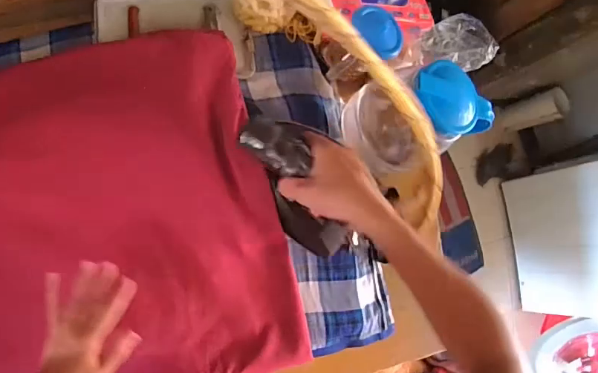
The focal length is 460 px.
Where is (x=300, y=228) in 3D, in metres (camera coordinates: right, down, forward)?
(0.002, 0.054, 0.597)

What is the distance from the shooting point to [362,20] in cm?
57.5

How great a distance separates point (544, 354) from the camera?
4.324 feet

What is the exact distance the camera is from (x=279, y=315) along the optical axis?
1.869 ft

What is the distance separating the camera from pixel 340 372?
0.718m

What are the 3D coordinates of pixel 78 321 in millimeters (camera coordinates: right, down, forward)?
(-237, 147, 441)

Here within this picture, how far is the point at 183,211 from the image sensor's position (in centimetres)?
54.3

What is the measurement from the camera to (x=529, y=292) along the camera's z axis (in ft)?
5.481

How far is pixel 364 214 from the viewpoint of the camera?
449mm

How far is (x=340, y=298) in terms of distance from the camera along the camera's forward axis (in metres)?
0.622

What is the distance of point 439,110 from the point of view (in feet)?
1.732
